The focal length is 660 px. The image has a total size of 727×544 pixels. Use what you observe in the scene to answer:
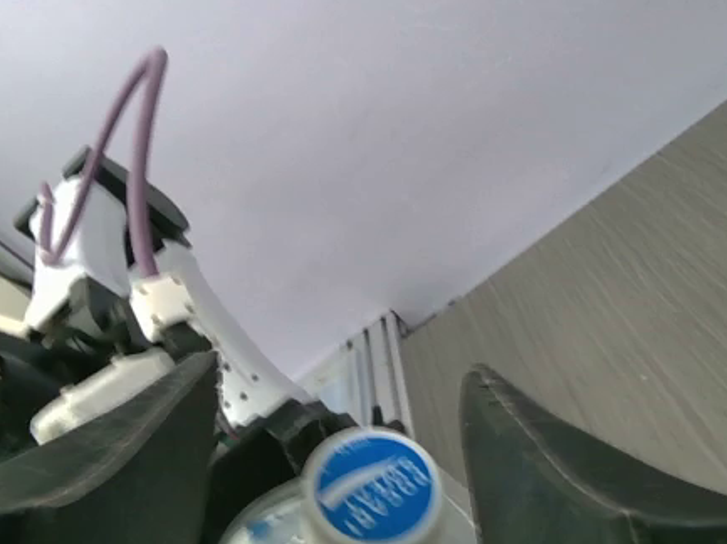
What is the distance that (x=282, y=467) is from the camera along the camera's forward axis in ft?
0.90

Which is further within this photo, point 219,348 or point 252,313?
point 252,313

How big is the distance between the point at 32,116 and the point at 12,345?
530 millimetres

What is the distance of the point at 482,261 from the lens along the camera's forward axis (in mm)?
832

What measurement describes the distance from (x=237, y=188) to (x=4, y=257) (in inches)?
11.78

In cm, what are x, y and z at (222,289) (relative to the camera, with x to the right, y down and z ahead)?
(-18.4, 2.3, 85.5)

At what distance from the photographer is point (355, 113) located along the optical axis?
75.4 cm

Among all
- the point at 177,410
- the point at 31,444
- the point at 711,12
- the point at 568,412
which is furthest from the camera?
the point at 711,12

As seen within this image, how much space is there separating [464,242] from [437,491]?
715 mm

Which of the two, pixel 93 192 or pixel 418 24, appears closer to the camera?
pixel 93 192

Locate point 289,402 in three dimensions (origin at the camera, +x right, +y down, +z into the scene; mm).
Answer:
(-32, 56, 281)

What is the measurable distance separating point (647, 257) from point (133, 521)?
1.984 feet

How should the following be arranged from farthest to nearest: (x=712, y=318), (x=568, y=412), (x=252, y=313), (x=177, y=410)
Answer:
(x=252, y=313), (x=568, y=412), (x=712, y=318), (x=177, y=410)

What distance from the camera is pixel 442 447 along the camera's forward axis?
62.5 cm

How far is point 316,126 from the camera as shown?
0.76 meters

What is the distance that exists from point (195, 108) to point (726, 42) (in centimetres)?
58.8

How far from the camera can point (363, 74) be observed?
734 millimetres

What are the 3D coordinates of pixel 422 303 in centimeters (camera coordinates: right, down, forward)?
(7.8, 4.2, 87.5)

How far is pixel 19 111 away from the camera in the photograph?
28.99 inches

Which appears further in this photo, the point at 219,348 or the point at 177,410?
the point at 219,348

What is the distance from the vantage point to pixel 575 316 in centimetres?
62.7

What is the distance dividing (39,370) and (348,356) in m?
0.59

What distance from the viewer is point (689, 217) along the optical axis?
0.61 meters
